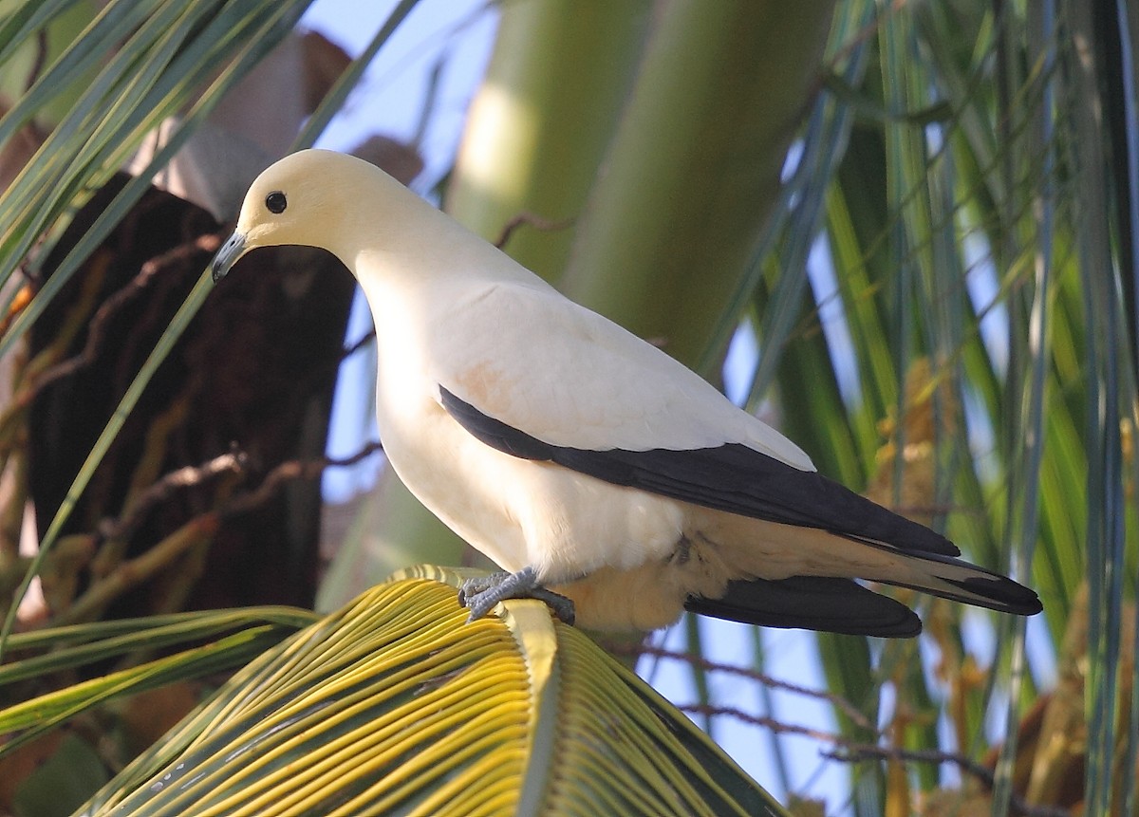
Tell me how wide the white bird at <588, 440> is. Use inches.

5.4in

How long would the white bird at <588, 440> be if I held it up to a ruler, in inches?

14.8in

